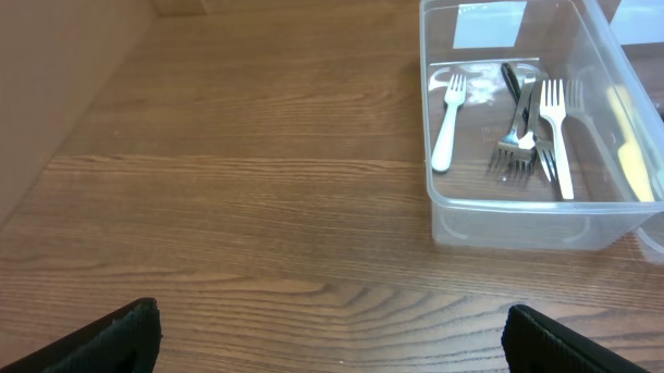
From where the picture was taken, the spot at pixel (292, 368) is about 31.4 cm away.
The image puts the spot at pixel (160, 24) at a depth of 72.4 cm.
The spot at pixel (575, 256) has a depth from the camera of 33.2 cm.
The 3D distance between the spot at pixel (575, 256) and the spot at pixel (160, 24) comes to 80.7 cm.
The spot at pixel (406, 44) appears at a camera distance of 55.9 cm.
